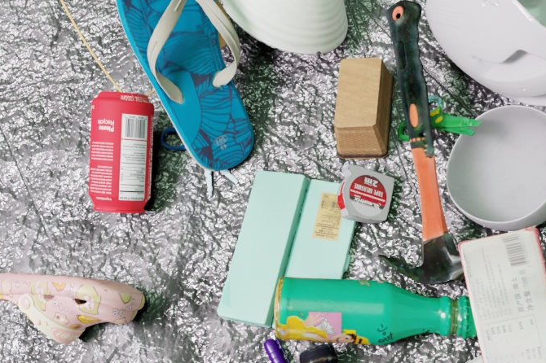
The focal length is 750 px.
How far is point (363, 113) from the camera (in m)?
0.849
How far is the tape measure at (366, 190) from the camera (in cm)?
85.0
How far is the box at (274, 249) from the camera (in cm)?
86.5
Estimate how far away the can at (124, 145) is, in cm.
91.3
